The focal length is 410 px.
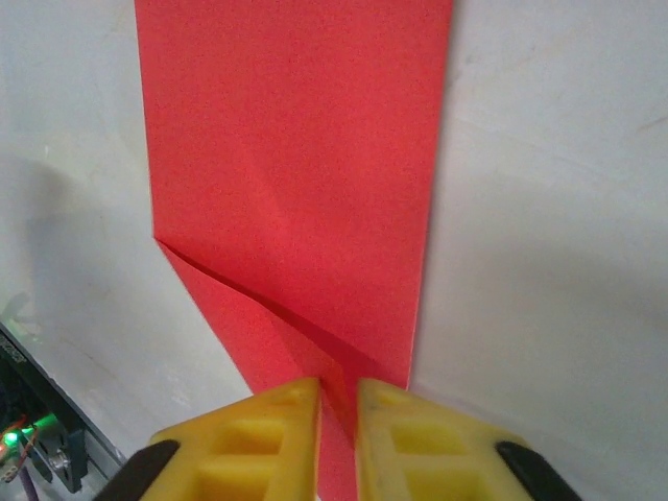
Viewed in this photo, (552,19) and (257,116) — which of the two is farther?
(257,116)

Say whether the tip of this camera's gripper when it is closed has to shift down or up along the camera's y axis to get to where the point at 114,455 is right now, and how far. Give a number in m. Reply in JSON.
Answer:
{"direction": "down", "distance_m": 0.094}

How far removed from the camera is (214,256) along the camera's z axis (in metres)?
0.14

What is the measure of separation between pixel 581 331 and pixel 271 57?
9.3cm

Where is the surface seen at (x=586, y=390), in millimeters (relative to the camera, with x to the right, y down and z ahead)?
(51, 28, 81)

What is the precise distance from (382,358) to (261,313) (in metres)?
0.04

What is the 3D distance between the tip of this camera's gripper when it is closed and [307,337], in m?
0.03

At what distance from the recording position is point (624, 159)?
68 mm

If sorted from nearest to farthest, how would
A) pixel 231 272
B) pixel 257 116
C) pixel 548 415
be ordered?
pixel 548 415
pixel 257 116
pixel 231 272

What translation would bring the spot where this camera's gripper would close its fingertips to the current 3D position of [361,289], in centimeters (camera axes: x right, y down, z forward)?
(0.6, -2.4, 1.0)

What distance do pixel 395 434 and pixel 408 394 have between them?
0.01 meters

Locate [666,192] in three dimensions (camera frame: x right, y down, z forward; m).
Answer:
(0.054, -0.009, 0.066)

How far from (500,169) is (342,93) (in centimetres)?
3.9

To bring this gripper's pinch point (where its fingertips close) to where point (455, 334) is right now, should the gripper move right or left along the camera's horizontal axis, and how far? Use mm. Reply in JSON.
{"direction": "right", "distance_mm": 27}

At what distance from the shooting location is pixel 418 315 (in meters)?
0.10

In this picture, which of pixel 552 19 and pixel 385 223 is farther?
pixel 385 223

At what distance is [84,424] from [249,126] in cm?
26.2

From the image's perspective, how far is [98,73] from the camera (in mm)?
152

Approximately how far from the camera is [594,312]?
7.6 centimetres

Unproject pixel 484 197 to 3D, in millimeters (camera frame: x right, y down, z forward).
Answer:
(31, -11, 83)

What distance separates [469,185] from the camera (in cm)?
8.4

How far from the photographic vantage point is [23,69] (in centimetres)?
18.7

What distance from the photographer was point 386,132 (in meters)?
0.09

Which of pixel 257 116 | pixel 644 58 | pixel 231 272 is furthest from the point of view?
pixel 231 272

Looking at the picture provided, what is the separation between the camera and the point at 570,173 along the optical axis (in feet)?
0.24

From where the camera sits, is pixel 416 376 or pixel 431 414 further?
pixel 416 376

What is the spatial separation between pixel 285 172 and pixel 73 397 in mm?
251
